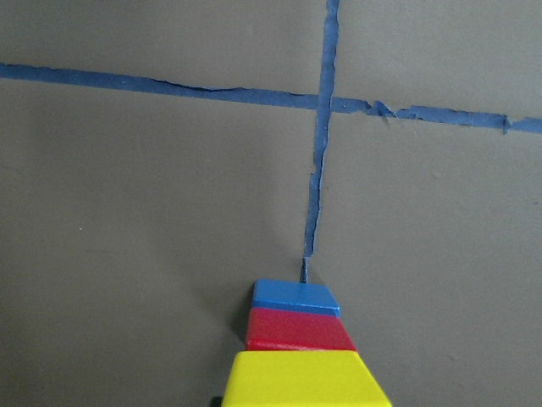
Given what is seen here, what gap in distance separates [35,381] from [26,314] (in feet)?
0.15

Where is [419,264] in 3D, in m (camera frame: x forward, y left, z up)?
(0.275, -0.103, -0.041)

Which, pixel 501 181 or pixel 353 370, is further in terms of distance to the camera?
pixel 501 181

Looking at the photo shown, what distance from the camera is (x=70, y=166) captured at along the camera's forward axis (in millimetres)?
267

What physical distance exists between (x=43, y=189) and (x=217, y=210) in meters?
0.12

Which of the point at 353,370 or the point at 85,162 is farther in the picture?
the point at 85,162

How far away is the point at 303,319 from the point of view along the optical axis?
212 millimetres

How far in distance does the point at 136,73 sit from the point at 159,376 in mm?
208

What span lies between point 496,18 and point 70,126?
0.30 metres

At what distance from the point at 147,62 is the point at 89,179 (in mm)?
88

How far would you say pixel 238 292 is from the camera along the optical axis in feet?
0.89

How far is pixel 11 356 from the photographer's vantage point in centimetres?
27.0

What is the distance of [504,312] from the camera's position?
0.28 meters

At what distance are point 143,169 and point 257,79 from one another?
98 millimetres

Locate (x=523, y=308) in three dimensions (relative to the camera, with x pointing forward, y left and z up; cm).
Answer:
(27.8, -17.9, -7.2)

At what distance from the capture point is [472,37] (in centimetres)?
26.9

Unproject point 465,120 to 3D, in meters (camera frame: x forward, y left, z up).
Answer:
(0.271, -0.134, 0.059)

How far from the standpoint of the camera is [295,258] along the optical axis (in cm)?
27.2

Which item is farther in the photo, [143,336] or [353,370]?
[143,336]

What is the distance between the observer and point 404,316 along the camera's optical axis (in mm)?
276

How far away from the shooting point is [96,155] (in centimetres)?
26.7
